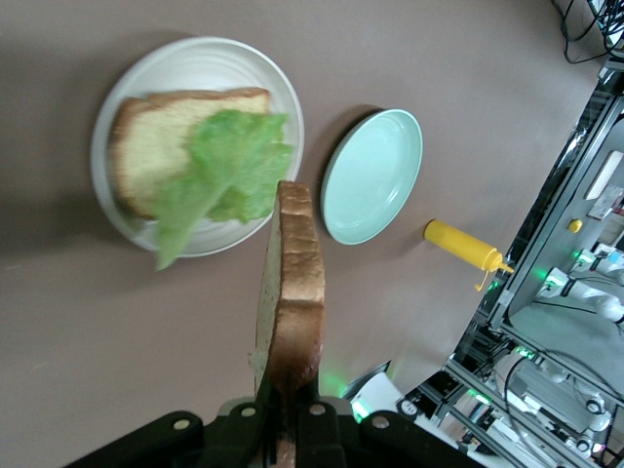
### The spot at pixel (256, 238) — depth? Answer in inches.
Looks like 18.0 inches.

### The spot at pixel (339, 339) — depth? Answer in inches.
Looks like 29.3 inches.

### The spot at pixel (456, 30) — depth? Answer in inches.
Looks like 21.0 inches.

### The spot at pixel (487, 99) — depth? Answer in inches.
Looks like 27.3 inches.

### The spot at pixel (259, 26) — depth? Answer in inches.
Looks like 13.2 inches.

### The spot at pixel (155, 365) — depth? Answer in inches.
Looks like 17.4 inches.

